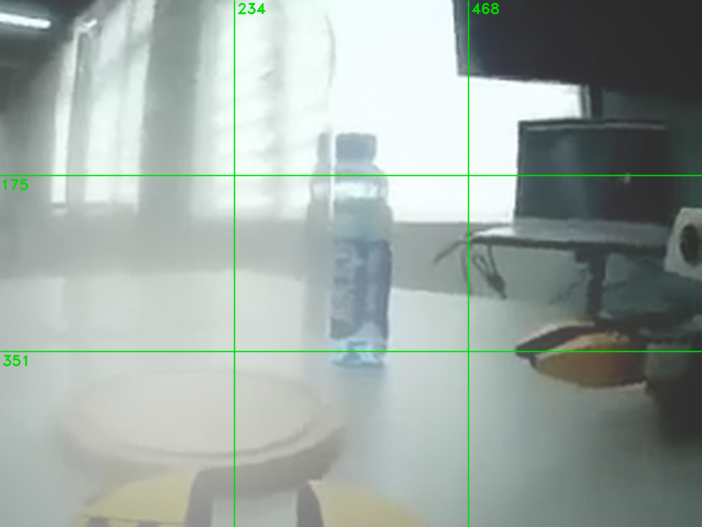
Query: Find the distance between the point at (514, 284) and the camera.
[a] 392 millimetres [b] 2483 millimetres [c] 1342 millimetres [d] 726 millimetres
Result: [c]
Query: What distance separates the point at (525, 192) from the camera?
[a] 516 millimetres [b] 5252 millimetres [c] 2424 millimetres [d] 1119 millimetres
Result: [d]
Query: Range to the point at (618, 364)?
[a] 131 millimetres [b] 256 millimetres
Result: [b]
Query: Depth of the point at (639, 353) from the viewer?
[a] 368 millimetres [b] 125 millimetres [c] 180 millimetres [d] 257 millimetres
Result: [d]
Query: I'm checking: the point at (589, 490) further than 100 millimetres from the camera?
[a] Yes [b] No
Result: [a]
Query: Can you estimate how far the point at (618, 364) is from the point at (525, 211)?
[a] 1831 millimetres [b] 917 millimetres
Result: [b]
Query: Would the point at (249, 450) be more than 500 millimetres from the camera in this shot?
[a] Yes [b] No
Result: [b]
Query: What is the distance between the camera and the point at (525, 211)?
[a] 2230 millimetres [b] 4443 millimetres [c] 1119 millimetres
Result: [c]
